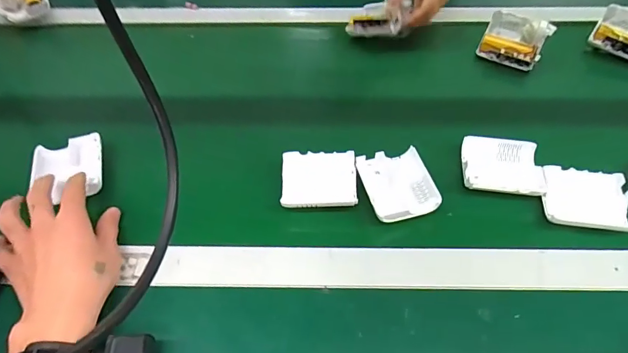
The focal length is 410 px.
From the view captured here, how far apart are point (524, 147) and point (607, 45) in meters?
0.26

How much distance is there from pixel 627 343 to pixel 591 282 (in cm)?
5.4

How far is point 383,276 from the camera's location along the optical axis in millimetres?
384

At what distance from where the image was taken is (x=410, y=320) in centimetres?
35.4

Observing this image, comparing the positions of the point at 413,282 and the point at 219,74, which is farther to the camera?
the point at 219,74

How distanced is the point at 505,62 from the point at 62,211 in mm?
569

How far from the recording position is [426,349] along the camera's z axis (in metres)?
0.34

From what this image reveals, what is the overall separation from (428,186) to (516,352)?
17.1cm

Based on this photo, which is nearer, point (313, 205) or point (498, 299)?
point (498, 299)

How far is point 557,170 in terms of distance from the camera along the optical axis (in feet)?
1.40

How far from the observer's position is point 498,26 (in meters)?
0.58

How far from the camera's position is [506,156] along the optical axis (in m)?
0.45

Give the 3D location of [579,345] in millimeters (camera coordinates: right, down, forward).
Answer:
(225, 143, 339)

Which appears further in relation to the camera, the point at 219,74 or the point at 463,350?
the point at 219,74

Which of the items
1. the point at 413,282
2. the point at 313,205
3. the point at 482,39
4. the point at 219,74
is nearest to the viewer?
the point at 413,282

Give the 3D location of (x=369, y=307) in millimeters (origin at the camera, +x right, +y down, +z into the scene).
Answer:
(50, 117, 361)

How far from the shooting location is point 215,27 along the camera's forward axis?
645mm

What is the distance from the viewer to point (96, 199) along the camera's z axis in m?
0.43

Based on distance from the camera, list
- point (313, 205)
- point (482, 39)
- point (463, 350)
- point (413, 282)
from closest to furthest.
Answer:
point (463, 350) < point (413, 282) < point (313, 205) < point (482, 39)

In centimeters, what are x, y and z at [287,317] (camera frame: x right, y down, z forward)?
(-2.3, 12.3, 35.3)

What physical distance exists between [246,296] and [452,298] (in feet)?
0.61

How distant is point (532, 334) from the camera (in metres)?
0.35

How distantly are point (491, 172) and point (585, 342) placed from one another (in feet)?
0.59
